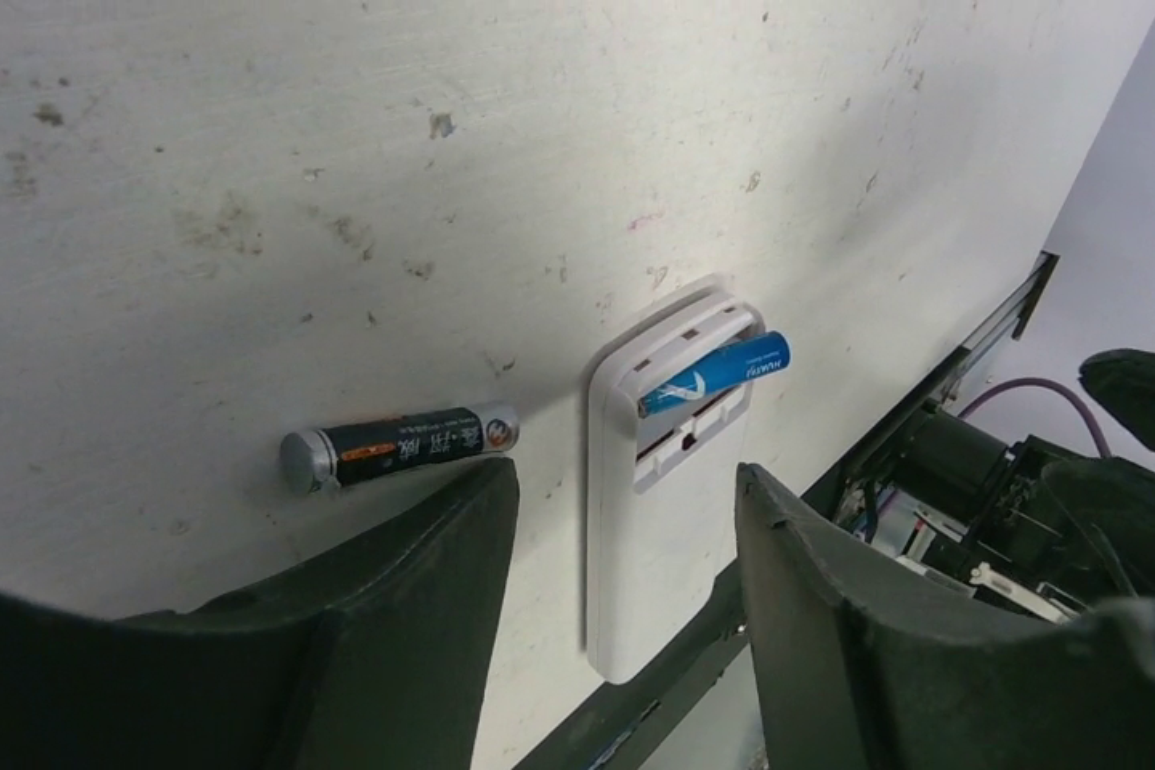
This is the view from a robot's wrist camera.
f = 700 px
* **the dark battery @ [347, 456] max extent:** 4.4 cm.
* **the blue battery @ [748, 360]-the dark battery @ [347, 456] closer to camera:** The dark battery.
